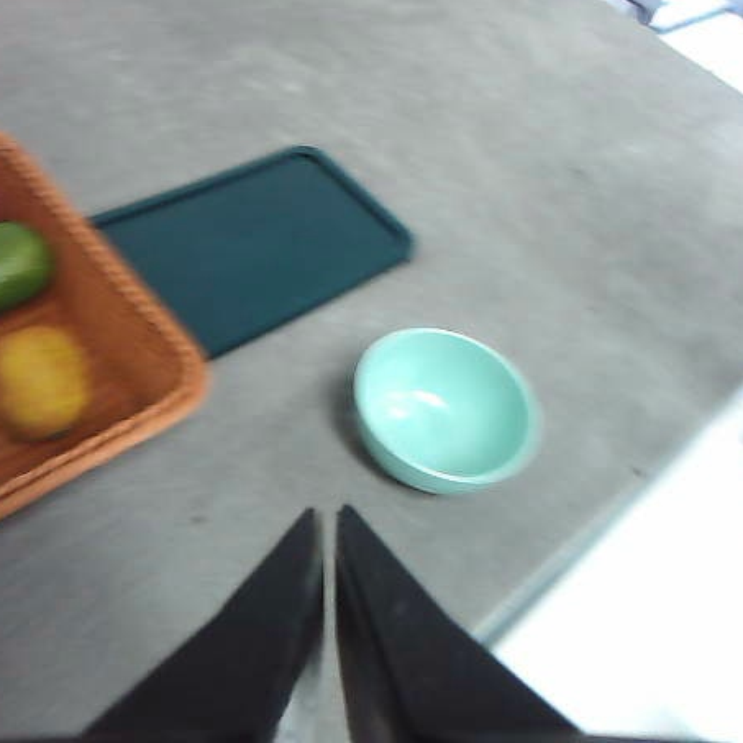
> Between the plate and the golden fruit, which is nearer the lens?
The golden fruit
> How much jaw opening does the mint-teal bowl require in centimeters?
12.0 centimetres
